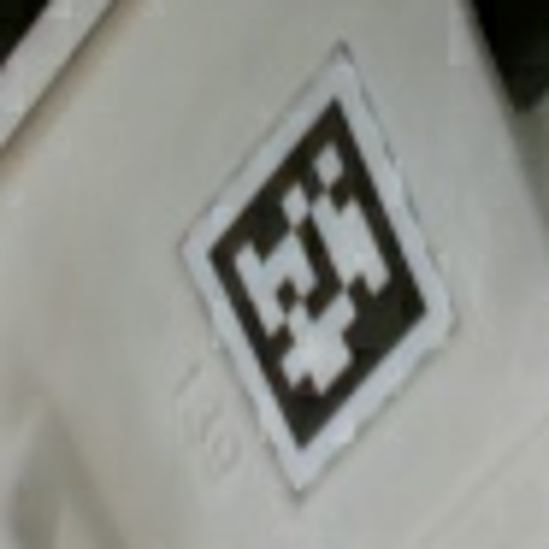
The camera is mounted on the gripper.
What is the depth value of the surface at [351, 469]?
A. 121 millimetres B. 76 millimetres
A.
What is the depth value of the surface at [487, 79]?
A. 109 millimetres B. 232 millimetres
A.
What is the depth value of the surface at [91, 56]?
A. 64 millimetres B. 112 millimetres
B.
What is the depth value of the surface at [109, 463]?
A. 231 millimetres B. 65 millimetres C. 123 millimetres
C.
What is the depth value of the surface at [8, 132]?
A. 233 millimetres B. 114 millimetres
B.
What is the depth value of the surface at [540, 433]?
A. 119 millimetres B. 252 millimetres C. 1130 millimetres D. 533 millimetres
A.
